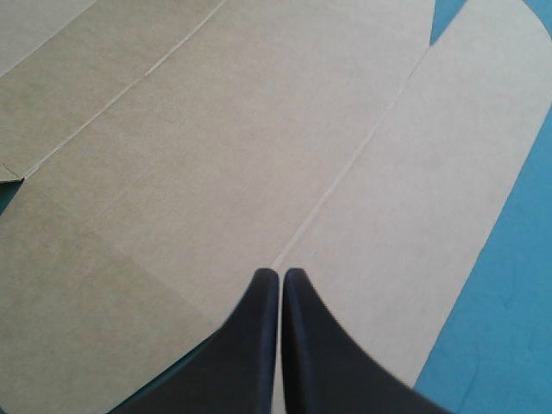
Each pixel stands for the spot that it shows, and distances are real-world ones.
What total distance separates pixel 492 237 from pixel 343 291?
0.102 m

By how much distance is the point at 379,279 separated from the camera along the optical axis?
0.839 feet

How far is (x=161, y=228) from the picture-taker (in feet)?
0.898

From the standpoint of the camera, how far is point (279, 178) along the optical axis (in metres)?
0.293

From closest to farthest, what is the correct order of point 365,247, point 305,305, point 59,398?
point 305,305 < point 59,398 < point 365,247

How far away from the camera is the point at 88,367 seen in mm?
231

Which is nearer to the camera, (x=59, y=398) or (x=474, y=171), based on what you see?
(x=59, y=398)

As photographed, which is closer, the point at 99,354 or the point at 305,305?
the point at 305,305

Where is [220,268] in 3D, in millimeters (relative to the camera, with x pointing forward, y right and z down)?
(260, -33, 50)

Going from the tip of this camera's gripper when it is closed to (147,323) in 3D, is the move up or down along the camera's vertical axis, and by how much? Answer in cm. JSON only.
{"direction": "down", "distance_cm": 4.5}

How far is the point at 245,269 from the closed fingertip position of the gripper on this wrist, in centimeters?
13.9

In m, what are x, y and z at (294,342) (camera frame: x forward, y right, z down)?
(0.083, 0.004, 0.030)

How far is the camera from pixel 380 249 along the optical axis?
265 mm

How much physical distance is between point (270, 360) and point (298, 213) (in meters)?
0.203

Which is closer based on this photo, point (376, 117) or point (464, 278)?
point (464, 278)

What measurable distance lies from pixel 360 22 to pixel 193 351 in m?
0.296

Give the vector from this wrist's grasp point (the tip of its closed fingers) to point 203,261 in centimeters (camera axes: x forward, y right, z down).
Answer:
(14.0, -4.5, 1.4)

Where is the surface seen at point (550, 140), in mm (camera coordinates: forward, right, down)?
(307, 197, -33)

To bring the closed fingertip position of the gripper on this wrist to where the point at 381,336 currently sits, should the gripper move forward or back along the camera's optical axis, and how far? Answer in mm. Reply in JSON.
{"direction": "forward", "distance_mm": 116}

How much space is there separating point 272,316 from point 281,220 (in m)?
0.183

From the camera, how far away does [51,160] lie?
0.989 ft

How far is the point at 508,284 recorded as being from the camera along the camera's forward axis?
254 millimetres

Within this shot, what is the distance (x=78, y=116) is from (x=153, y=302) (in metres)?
0.159

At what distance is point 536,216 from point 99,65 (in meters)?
0.339

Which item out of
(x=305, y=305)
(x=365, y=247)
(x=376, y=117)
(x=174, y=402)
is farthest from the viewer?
(x=376, y=117)

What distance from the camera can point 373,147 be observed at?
1.001 feet

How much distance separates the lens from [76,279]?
25.7 centimetres
